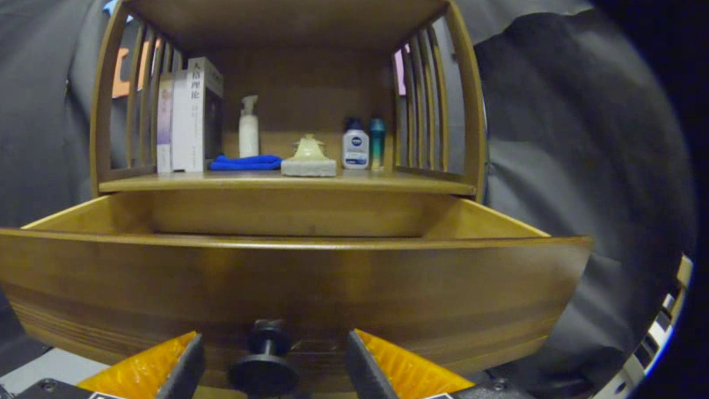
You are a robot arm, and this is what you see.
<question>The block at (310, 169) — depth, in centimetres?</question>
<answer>36.0 centimeters</answer>
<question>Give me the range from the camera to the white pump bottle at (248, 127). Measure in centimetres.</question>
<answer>58.7 centimeters</answer>
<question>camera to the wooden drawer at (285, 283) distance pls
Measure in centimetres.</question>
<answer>13.6 centimeters</answer>
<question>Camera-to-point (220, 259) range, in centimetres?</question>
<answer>12.6 centimeters</answer>
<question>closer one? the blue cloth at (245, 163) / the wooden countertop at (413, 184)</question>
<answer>the wooden countertop</answer>
